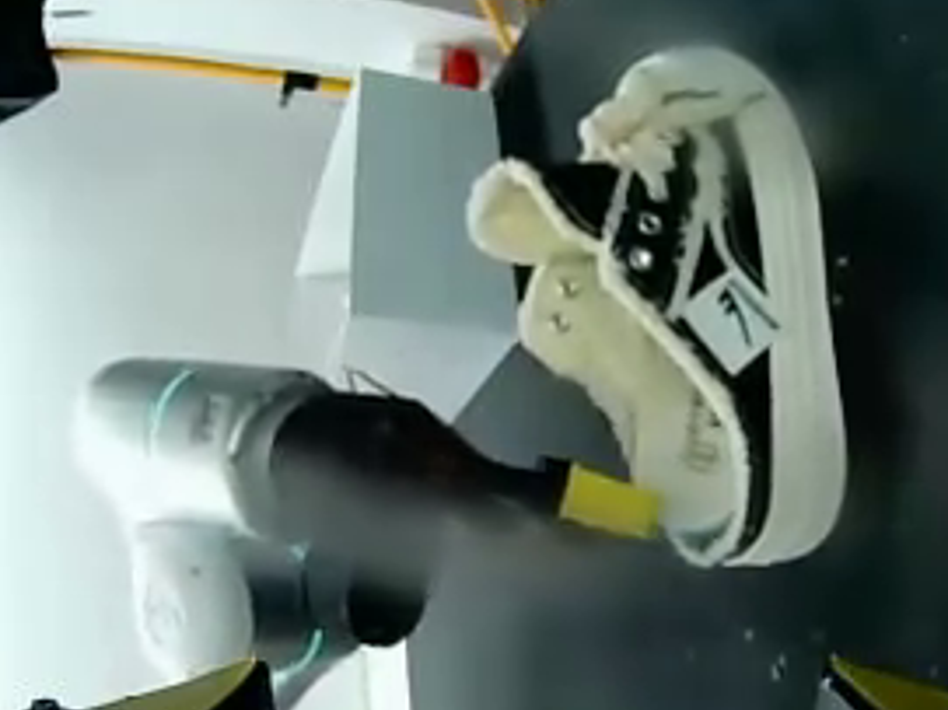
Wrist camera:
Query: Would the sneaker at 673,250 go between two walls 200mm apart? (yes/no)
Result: Yes.
